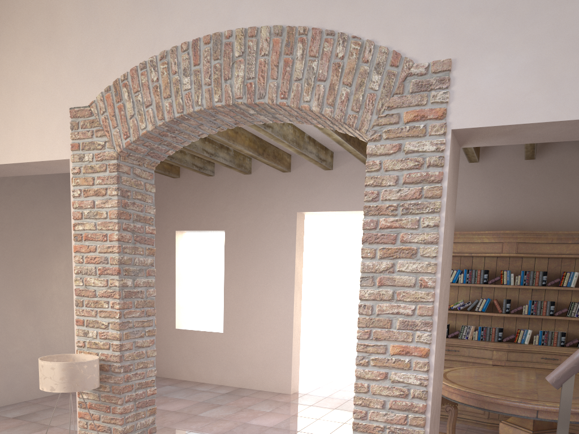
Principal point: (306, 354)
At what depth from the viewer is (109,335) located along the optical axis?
3.71 m

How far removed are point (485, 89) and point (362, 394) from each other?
1.72 meters

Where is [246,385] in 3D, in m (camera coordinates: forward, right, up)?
(6.71, -0.79, -0.42)

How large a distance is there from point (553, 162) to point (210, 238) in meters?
6.63

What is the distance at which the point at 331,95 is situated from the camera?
2860 millimetres

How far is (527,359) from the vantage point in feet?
16.6

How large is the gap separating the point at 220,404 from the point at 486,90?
4.20 meters

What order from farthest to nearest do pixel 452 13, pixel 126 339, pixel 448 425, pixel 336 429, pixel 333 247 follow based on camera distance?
pixel 333 247
pixel 336 429
pixel 448 425
pixel 126 339
pixel 452 13

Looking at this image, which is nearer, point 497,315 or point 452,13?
point 452,13

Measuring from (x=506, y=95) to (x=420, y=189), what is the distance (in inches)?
23.0

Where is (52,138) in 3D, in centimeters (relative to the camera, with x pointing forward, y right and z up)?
(372, -185, 157)

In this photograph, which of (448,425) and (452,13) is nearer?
(452,13)

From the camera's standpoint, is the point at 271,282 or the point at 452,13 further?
the point at 271,282

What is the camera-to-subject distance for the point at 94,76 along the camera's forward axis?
11.5 feet

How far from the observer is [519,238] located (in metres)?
4.90

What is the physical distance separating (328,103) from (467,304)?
3003mm

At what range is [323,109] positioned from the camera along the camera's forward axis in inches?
114

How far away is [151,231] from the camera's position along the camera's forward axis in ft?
12.7

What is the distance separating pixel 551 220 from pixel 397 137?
304 centimetres

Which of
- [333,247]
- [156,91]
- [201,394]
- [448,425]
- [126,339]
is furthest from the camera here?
[333,247]

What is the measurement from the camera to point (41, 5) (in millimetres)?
3617

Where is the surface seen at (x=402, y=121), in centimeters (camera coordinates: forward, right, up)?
(273, 51, 124)

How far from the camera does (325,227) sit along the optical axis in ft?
29.8
